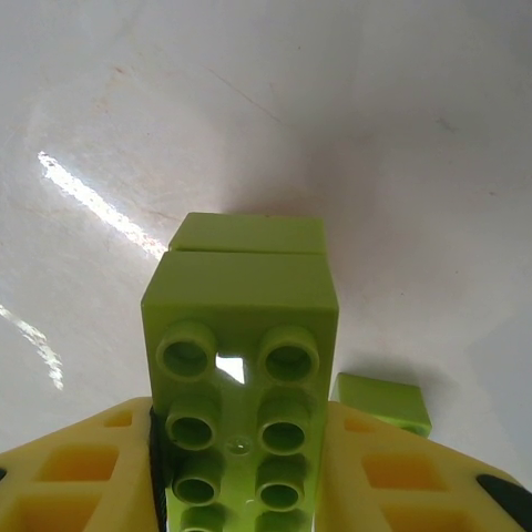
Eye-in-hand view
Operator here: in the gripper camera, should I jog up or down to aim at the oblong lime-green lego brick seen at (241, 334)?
Up

